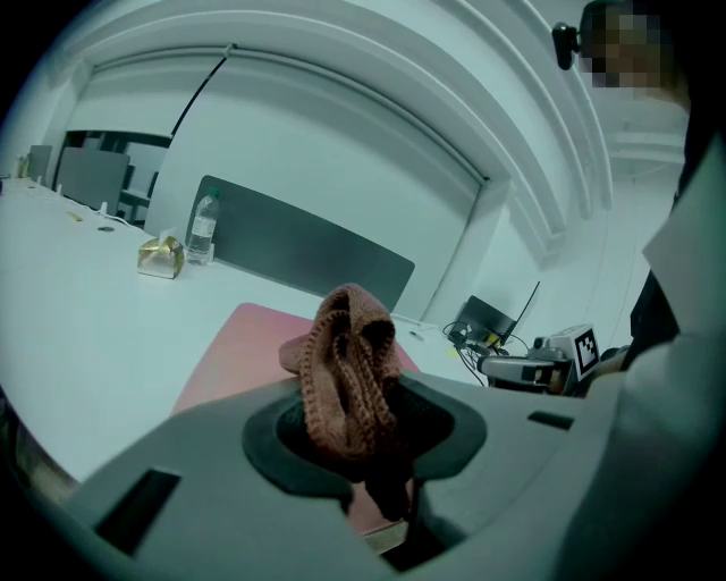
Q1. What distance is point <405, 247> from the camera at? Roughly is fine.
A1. About 92 centimeters.

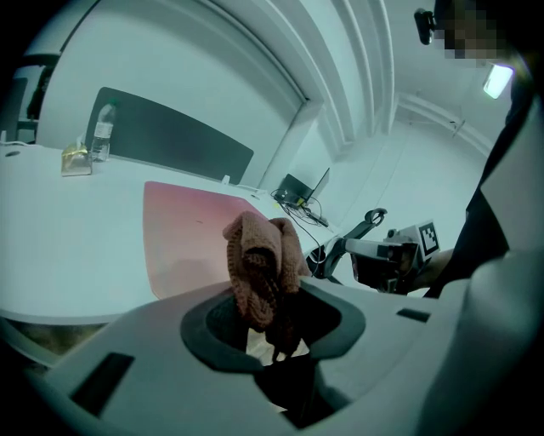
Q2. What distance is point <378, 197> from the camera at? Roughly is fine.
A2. About 149 centimeters.

